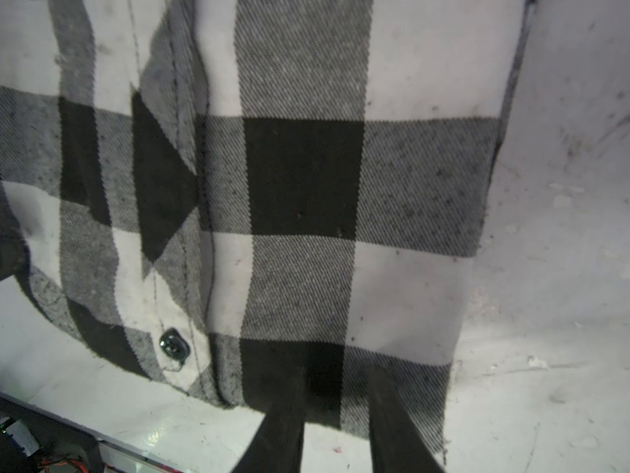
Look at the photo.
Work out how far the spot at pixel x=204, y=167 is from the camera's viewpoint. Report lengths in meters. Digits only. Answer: 0.09
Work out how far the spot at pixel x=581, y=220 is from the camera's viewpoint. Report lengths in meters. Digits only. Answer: 0.09
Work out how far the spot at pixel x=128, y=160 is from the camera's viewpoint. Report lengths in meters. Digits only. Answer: 0.09
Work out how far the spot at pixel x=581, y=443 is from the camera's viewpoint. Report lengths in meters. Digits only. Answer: 0.11
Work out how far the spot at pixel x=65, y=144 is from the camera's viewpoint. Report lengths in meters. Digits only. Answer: 0.11
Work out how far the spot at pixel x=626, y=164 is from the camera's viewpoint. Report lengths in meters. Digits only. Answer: 0.08
